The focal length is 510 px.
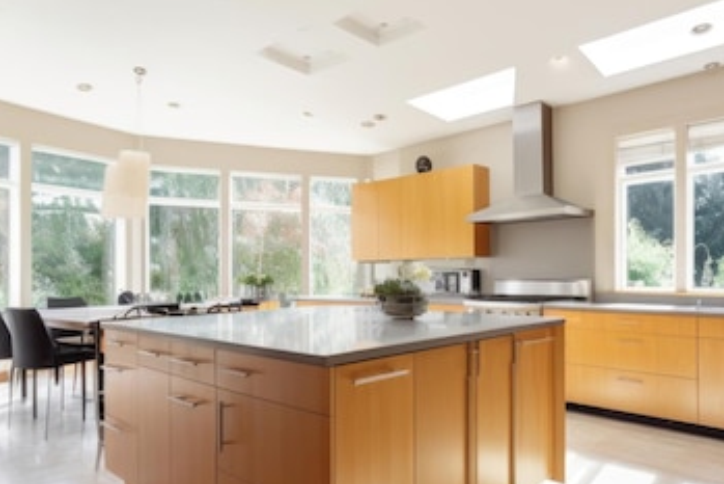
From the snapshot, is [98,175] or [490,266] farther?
[98,175]

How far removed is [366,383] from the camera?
1644 mm

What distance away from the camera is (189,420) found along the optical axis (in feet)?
7.03

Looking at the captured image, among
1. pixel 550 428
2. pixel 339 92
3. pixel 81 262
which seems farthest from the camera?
pixel 81 262

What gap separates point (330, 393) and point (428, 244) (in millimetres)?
4421

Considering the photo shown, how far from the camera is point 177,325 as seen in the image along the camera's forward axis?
2.53m

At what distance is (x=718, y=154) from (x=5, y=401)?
21.2 ft

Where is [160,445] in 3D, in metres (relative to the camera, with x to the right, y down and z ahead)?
(-0.88, 0.91, 2.34)

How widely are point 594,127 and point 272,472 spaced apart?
4.26 metres

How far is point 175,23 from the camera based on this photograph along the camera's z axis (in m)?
3.85

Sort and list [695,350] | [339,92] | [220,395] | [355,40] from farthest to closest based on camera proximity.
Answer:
[339,92]
[355,40]
[695,350]
[220,395]

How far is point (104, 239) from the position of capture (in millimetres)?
6682

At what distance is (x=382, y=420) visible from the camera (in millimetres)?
1698

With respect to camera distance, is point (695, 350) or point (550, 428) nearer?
point (550, 428)

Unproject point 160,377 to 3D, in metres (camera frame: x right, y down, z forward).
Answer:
(-0.87, 0.60, 2.34)

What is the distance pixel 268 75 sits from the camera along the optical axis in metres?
4.72

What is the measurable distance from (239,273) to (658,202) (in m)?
5.28

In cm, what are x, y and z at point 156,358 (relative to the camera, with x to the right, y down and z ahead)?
(-90, 53, 238)

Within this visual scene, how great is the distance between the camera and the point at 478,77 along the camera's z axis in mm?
4444

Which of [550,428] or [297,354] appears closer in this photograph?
[297,354]

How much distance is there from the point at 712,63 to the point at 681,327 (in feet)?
6.81

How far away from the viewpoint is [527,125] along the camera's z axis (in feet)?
16.1

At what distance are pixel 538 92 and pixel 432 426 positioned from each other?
3713 millimetres
